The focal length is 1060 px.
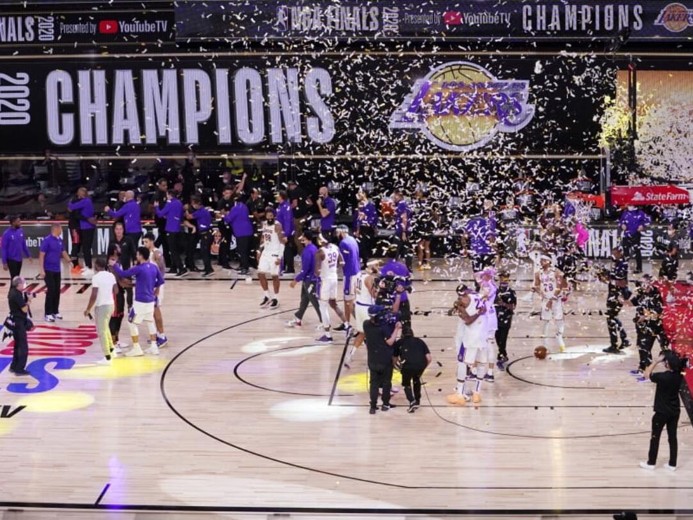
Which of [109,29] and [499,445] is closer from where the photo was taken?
[499,445]

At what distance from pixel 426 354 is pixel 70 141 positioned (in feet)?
44.3

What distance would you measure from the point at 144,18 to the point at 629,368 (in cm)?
1328

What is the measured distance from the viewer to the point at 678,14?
73.7 ft

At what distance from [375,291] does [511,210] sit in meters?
9.04

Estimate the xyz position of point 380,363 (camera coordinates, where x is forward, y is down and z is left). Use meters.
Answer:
(12.27, 1.20, -0.40)

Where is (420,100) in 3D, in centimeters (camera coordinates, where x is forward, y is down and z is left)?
(2262, -338, -157)

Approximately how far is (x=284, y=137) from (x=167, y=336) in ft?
25.2

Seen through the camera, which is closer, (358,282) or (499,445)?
(499,445)

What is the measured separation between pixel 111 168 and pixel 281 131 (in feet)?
13.2

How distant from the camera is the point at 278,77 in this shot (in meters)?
22.6

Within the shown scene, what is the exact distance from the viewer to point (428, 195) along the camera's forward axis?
22.9 meters

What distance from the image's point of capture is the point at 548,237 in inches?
734

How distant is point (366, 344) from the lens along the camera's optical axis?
1230cm

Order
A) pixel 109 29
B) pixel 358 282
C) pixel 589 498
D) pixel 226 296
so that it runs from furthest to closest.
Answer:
pixel 109 29
pixel 226 296
pixel 358 282
pixel 589 498

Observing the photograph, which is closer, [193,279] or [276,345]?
[276,345]

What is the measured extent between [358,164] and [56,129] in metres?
6.67

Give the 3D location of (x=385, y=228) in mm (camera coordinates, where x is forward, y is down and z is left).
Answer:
(22296, -653, -812)

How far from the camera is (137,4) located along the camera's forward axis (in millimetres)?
22575

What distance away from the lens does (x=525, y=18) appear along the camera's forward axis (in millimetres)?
22059

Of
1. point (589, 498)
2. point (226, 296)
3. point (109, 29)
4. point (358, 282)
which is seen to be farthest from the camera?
point (109, 29)

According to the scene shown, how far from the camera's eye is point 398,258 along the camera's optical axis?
1425cm

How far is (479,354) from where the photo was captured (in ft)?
42.4
